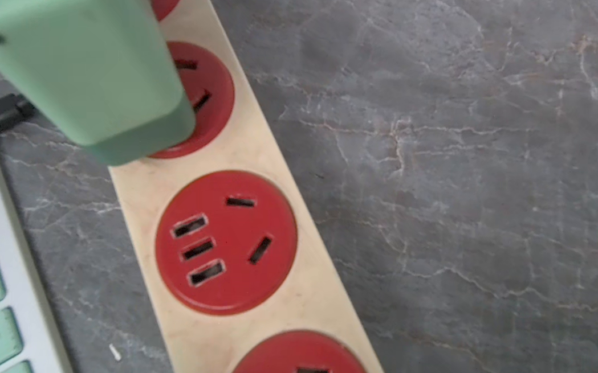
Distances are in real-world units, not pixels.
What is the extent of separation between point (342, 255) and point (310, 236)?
0.110 feet

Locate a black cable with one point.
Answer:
(1,113)

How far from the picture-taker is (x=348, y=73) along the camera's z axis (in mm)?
156

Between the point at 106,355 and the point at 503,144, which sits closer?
the point at 106,355

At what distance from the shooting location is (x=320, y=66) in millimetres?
157

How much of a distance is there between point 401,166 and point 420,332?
0.055m

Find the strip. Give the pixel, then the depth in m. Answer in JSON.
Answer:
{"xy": [184, 336], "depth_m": 0.091}

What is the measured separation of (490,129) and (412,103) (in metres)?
0.031

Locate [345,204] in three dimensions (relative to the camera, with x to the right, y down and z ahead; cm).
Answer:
(1.7, 0.6, 13.5)

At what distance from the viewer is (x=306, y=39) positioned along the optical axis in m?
0.163

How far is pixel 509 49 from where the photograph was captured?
0.514ft

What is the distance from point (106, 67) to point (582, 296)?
0.147m

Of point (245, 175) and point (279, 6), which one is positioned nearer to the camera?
point (245, 175)

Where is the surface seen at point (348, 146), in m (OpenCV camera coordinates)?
(0.019, -0.014, 0.144)

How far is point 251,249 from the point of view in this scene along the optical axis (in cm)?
9.7

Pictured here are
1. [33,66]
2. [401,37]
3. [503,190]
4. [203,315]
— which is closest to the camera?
[33,66]

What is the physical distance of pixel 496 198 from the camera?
13.3 cm

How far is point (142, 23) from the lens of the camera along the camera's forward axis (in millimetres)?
75

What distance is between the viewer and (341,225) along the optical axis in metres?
0.132
